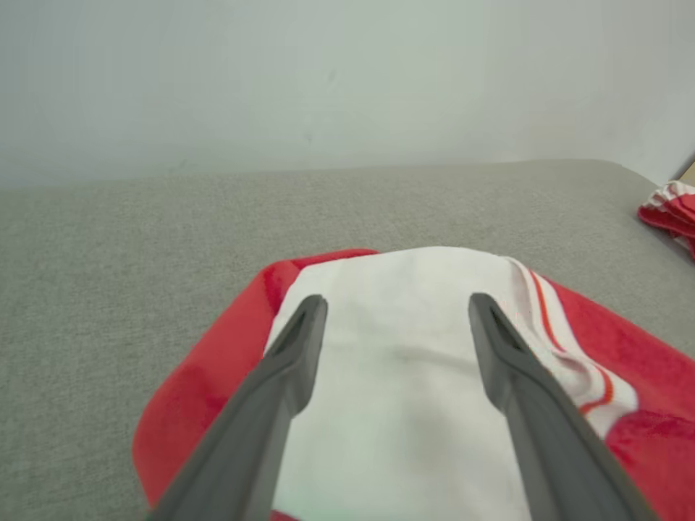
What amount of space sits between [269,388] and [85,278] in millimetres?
192

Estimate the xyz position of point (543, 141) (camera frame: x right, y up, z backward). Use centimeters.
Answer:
(41.1, 25.2, -70.5)

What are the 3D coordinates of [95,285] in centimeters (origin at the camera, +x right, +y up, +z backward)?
(-14.0, -1.4, -21.2)

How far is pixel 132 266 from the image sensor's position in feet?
0.742

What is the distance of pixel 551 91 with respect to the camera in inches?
24.25

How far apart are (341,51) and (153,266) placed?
381 mm

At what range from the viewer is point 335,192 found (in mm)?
324

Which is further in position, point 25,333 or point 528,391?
point 25,333

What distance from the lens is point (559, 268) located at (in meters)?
0.284

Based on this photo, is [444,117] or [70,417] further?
[444,117]

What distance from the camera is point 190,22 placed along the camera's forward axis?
0.397m

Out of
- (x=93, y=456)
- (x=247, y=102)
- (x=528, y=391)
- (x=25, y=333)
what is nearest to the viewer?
(x=528, y=391)

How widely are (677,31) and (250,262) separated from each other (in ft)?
2.999

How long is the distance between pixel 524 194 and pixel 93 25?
0.487 m

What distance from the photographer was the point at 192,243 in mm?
249

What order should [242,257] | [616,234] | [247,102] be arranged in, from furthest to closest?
[247,102]
[616,234]
[242,257]

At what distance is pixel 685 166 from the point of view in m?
1.000

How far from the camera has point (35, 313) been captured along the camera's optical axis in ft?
0.637

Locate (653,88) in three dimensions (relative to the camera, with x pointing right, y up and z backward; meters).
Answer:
(0.673, 0.382, -0.691)

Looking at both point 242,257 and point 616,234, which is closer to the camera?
point 242,257

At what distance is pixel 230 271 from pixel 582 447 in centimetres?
20.9

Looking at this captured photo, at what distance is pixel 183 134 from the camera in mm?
483

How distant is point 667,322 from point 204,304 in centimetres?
34.4
